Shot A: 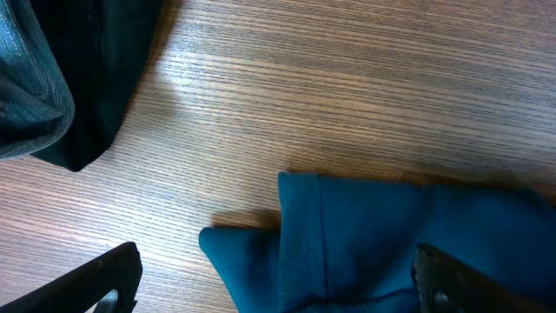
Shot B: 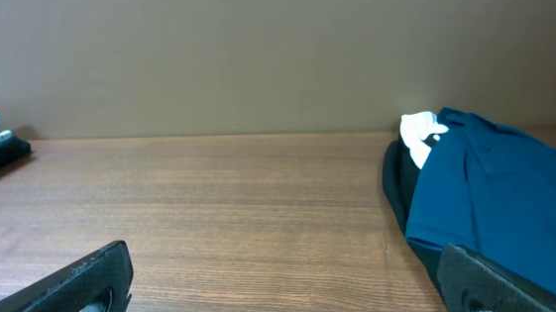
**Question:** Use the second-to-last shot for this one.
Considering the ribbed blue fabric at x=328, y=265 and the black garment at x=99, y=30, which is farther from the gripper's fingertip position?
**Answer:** the black garment

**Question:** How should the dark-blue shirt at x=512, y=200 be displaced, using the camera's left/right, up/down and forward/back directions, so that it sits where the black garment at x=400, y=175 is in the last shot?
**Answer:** 9.4 centimetres to the left, 1.8 centimetres up, 9.8 centimetres forward

